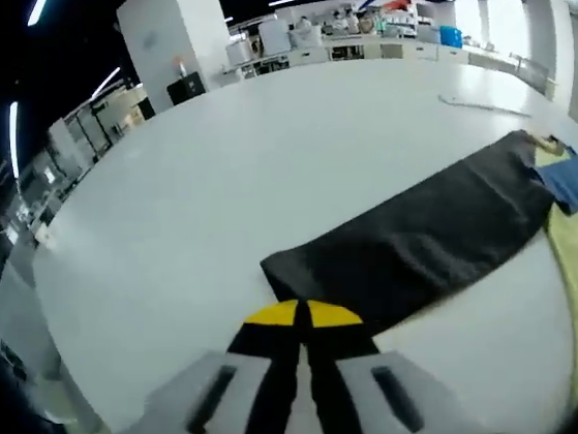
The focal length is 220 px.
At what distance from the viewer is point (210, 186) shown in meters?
0.294

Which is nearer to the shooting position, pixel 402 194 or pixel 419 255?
pixel 419 255

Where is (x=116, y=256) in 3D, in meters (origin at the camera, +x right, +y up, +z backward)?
(-0.262, -0.061, -0.253)

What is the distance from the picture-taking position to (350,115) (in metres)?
0.341

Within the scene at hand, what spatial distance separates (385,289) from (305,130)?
276 mm

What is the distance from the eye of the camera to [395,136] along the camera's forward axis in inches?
10.43

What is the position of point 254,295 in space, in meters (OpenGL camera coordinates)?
(-0.027, -0.062, -0.166)

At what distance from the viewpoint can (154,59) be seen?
1448 millimetres

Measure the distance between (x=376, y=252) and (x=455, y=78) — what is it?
700 mm

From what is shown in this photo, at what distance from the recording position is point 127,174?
1.601 feet

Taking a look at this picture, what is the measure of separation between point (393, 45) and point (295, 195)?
2.516m

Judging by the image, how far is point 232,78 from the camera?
205.4 cm

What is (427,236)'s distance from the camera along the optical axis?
0.156 metres

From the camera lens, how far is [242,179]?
0.927 feet

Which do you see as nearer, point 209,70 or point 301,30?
point 301,30

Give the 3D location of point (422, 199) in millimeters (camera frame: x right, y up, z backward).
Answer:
(126, 16, -182)

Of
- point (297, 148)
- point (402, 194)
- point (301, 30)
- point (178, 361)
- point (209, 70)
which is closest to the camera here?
point (178, 361)

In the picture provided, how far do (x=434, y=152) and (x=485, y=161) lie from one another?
2.92 inches

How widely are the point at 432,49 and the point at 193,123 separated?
2.280 metres

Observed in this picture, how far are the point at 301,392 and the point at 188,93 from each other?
2.169 metres

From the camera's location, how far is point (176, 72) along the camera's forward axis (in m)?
1.596

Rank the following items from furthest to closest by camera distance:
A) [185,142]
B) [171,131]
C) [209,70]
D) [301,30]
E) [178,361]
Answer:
[209,70] → [301,30] → [171,131] → [185,142] → [178,361]

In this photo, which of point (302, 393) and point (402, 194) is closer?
point (302, 393)
